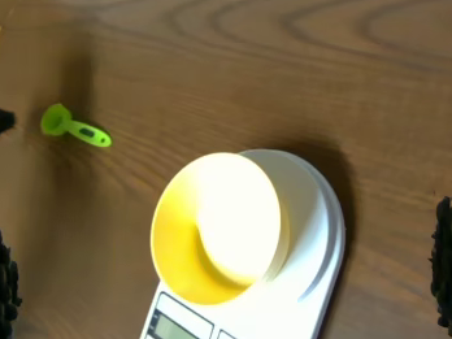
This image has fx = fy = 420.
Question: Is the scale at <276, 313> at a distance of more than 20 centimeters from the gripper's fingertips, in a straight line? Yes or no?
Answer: Yes.

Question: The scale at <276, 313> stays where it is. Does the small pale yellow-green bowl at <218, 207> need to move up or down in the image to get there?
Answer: Down.

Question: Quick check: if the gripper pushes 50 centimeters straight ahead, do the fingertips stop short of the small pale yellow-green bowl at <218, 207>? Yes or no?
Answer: No.

